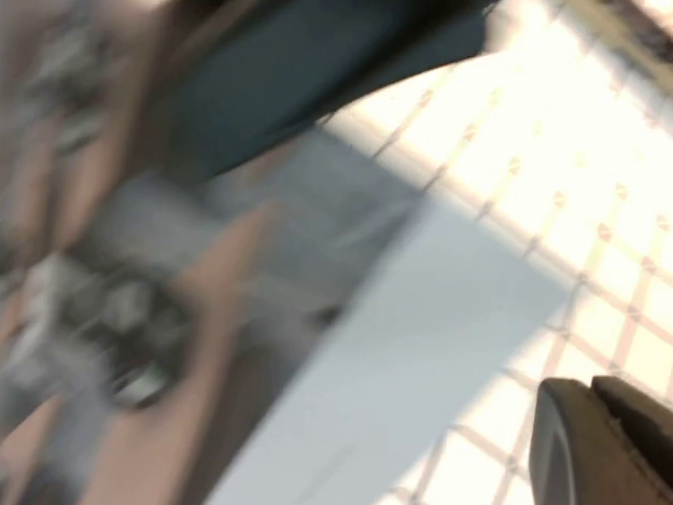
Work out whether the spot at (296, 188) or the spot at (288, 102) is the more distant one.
The spot at (296, 188)
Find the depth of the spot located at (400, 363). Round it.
36 centimeters
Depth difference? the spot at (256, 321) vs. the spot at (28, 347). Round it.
5 centimeters
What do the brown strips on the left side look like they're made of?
They look like they're made of wood.
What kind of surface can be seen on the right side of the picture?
It looks like a white tiled surface with brownish lines between the tiles.
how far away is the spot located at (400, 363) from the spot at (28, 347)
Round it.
19 centimeters
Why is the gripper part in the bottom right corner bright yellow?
It isn't yellow; it's black or dark grey.
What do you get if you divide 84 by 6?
Dividing 84 by 6 gives 14.
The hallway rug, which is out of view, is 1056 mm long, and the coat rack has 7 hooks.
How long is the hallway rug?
1056 mm
